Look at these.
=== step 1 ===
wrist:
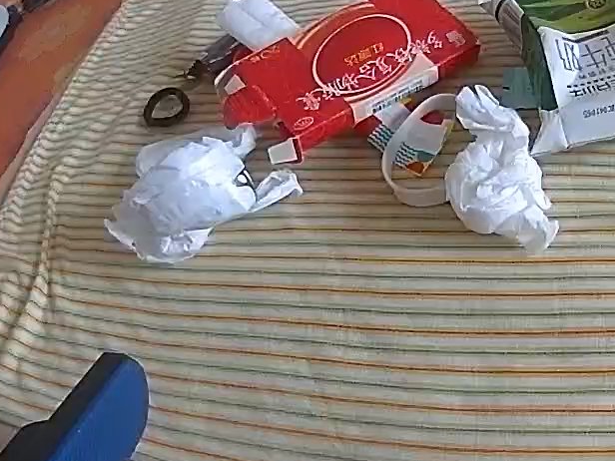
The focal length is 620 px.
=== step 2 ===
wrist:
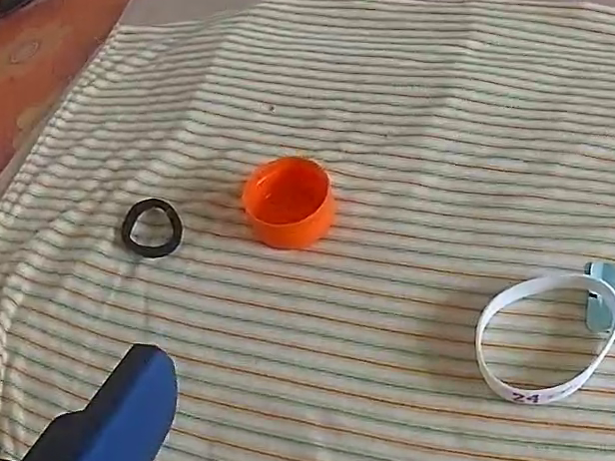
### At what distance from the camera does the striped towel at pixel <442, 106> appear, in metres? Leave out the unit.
0.369

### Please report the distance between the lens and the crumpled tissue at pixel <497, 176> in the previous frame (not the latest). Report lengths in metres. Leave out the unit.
0.279

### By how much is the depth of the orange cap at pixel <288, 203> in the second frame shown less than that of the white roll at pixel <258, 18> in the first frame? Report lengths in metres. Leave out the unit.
0.081

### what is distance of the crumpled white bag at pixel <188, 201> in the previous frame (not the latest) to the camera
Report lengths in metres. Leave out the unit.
0.284

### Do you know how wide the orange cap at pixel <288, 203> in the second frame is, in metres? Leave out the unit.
0.048

